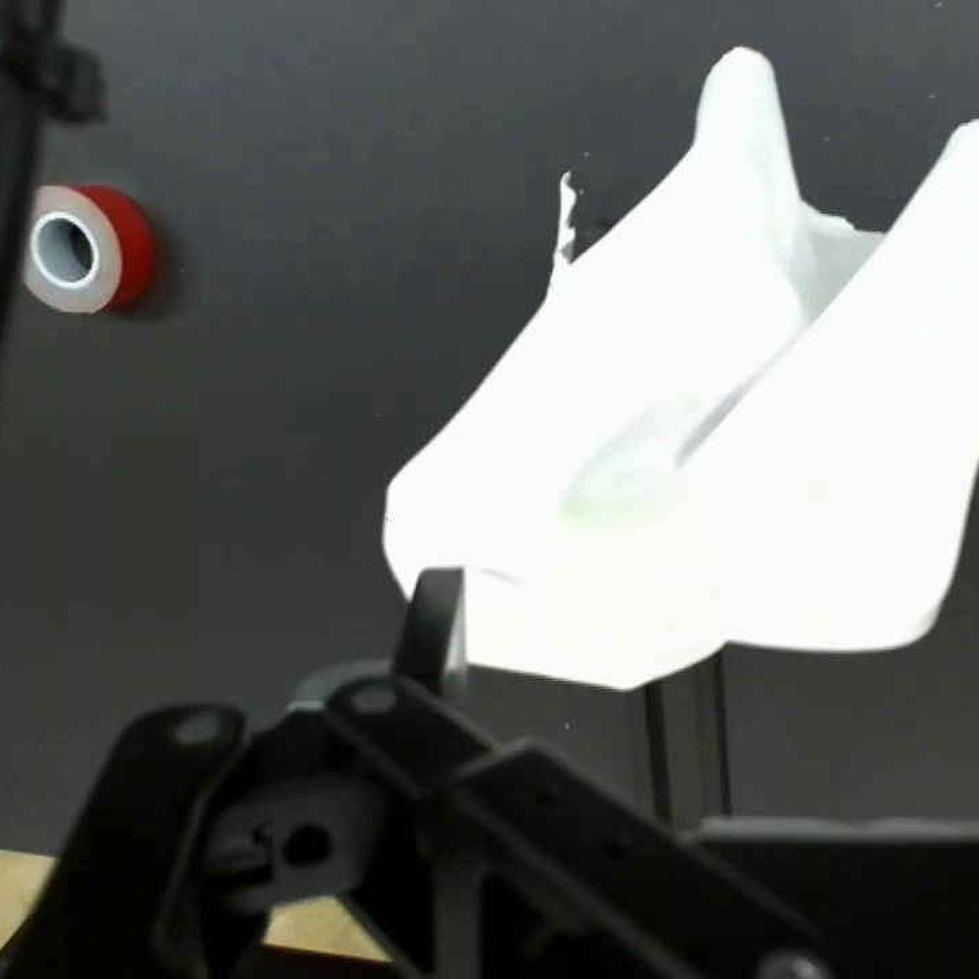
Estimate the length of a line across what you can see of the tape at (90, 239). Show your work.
Physical span ≈ 5.2 cm
Edge pixels: (89, 185), (89, 313)
Apparent span = 313 − 185 = 128 px
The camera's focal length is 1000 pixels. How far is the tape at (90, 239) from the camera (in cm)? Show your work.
Depth = focal length × physical span ÷ apparent span = 1000 × 5.2 ÷ 128 = 40.6 cm
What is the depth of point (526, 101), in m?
0.38
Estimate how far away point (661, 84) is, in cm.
37.2
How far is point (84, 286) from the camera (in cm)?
42.1
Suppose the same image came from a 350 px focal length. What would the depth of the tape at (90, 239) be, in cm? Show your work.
Depth = focal length × physical span ÷ apparent span = 350 × 5.2 ÷ 128 = 14.2 cm
